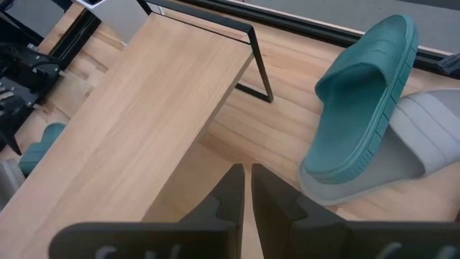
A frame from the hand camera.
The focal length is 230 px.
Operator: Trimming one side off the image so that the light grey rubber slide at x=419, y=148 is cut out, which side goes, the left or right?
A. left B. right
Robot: B
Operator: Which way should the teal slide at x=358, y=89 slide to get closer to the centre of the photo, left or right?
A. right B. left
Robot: B
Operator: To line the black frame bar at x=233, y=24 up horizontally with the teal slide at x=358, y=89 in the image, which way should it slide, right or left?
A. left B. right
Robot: B
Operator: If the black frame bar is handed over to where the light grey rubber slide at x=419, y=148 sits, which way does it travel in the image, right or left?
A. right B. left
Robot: A
